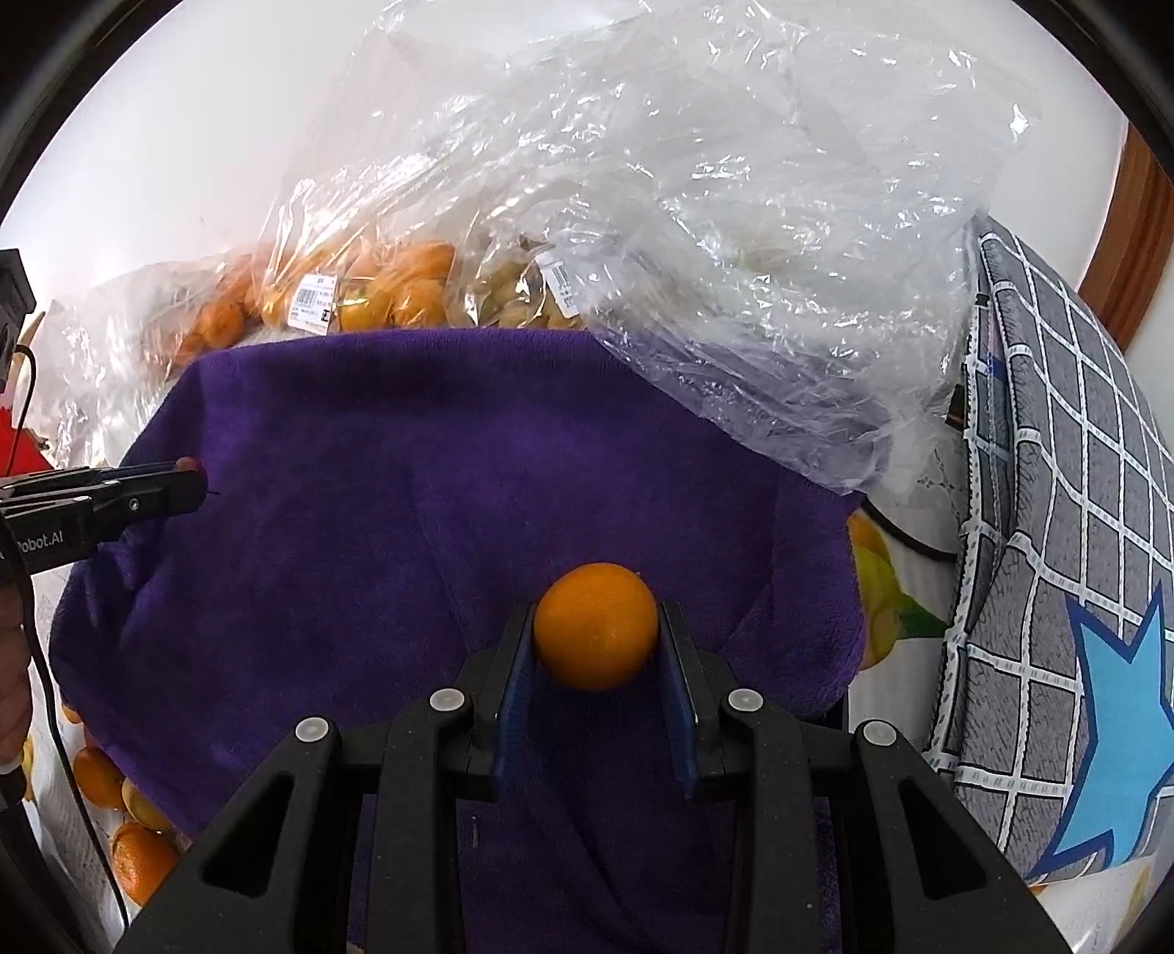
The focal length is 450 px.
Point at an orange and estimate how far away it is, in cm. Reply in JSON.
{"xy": [596, 627], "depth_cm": 9.9}
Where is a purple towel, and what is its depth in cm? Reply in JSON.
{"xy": [405, 488], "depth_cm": 16.6}
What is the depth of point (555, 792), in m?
0.104
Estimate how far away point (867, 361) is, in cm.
13.5
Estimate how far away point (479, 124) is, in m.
0.191
